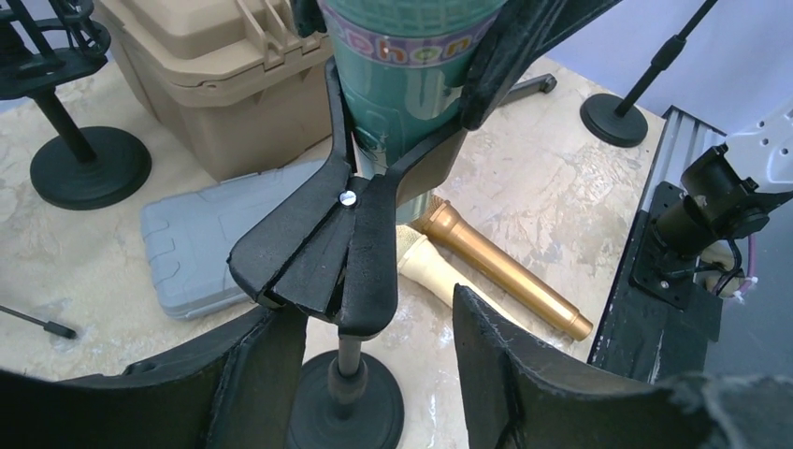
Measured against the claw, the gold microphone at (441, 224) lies right.
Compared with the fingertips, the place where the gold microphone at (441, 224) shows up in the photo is higher.
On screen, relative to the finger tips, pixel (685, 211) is higher.
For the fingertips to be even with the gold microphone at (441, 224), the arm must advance 213 mm.
